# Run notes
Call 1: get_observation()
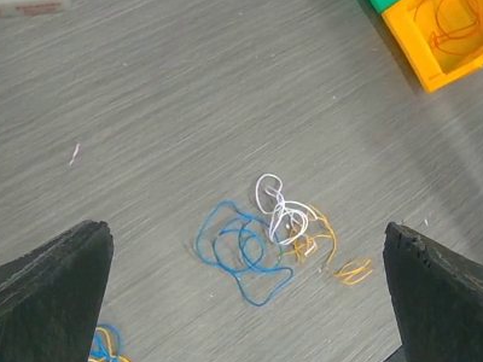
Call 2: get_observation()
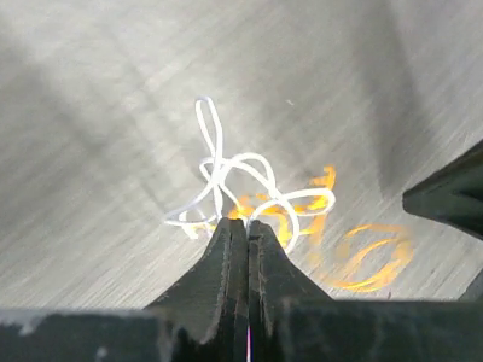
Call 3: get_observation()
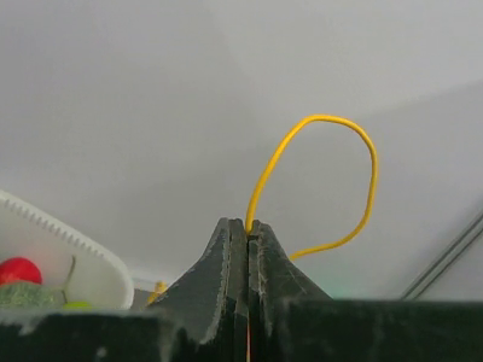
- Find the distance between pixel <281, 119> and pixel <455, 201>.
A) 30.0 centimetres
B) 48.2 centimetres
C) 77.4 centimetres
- B
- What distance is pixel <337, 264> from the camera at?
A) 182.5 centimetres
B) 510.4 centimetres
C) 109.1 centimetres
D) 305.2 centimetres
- C
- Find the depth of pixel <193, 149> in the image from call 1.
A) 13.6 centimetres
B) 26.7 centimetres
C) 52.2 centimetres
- C
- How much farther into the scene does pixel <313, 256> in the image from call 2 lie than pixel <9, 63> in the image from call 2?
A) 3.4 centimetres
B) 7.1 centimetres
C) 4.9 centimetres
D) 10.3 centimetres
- D
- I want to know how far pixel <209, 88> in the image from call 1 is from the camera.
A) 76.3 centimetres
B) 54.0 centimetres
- B
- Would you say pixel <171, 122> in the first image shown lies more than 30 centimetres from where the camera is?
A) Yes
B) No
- A
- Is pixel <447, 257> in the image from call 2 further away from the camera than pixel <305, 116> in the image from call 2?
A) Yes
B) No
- A
